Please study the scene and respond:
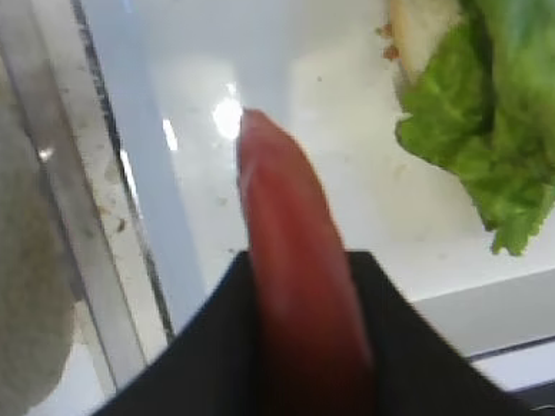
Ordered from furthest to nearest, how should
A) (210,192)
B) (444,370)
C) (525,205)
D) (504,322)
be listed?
(504,322)
(210,192)
(525,205)
(444,370)

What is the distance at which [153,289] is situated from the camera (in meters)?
0.24

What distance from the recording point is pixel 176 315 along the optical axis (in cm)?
24.1

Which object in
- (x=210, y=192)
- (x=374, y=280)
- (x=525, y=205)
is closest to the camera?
(x=374, y=280)

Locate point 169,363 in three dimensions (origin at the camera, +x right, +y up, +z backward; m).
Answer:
(-0.012, -0.018, -0.083)

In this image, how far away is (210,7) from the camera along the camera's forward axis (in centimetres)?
20.0

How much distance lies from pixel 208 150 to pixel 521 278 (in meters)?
0.12

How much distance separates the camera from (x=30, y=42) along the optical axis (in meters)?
0.20

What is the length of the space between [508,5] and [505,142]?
40mm

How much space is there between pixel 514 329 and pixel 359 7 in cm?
12.2

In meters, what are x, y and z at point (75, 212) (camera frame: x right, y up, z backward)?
(-0.063, -0.001, -0.223)

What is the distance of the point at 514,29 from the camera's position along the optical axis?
16.7 cm

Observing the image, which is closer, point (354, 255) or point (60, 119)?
point (354, 255)

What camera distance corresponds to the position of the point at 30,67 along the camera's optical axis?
0.20 metres

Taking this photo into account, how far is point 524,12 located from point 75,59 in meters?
0.13

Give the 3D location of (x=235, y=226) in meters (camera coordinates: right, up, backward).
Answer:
(-0.014, -0.006, -0.229)

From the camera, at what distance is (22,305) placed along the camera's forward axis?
0.586 ft

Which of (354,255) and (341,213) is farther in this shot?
(341,213)

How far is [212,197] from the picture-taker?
0.736 ft

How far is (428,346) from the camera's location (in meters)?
0.09

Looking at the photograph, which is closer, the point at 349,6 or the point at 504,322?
the point at 349,6

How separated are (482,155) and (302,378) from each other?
131 millimetres

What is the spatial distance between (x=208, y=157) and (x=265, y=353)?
13.0cm
